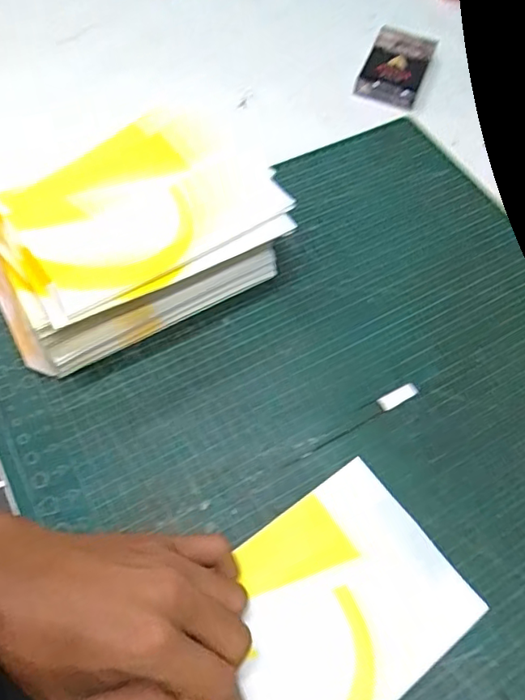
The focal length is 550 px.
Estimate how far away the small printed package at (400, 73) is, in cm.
55.1
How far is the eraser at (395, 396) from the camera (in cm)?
39.3
